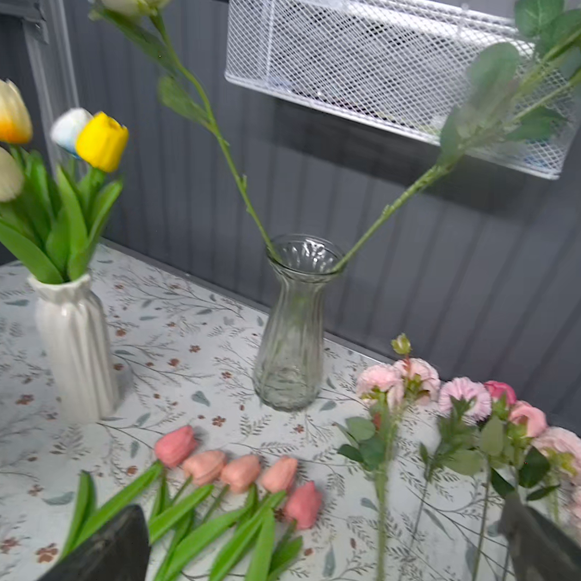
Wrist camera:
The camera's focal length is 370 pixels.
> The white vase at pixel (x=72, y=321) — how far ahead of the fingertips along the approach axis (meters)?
0.26 m
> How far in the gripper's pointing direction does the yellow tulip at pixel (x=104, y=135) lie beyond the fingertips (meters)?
0.28 m
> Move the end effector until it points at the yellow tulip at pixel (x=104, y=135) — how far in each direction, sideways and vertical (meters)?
left by 0.20 m, up by 0.08 m
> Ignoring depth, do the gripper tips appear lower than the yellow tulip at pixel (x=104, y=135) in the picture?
yes
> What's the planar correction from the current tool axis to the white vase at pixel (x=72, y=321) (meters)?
left by 0.26 m, down by 0.08 m
